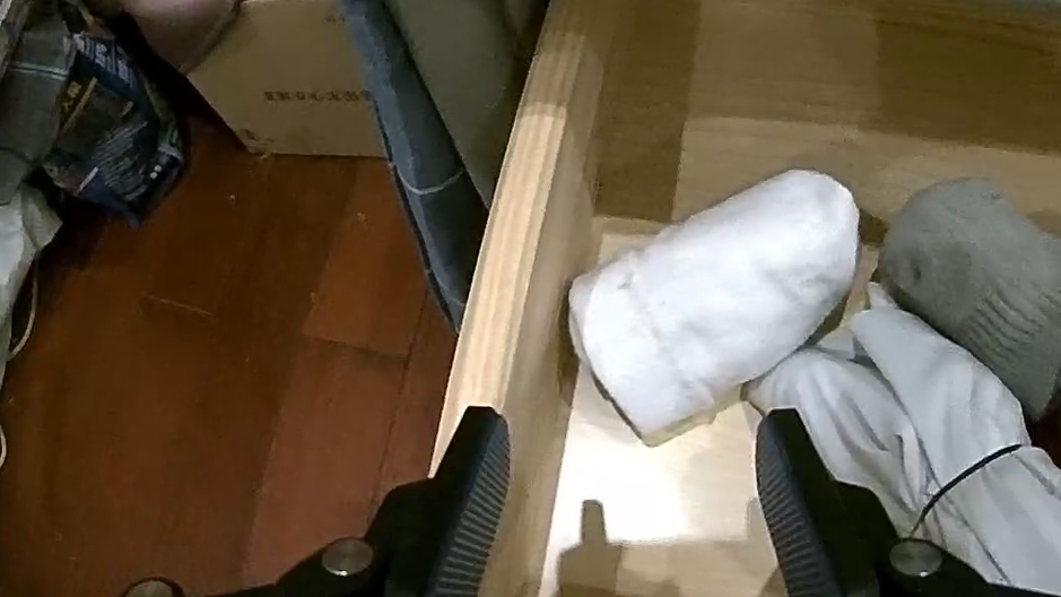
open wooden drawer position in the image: [529, 182]
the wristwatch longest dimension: not visible
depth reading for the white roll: 0.198 m
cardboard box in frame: yes
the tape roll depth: not found
